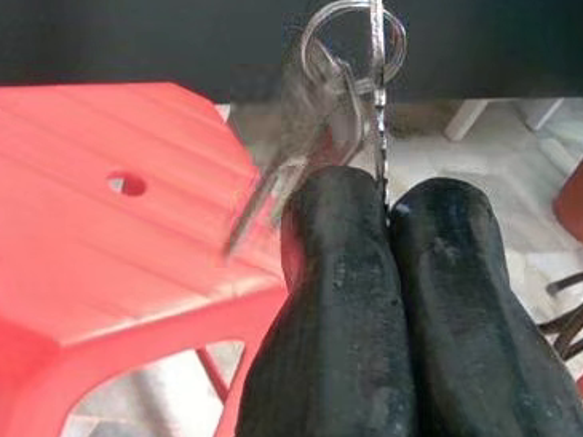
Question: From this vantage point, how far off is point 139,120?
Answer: 62.2 cm

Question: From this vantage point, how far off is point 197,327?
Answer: 49.6 cm

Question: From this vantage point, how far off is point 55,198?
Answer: 52.4 cm

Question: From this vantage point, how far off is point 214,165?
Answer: 61.2 cm

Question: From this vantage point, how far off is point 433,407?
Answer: 6.0 cm

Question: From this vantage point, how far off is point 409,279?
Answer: 7.3 cm

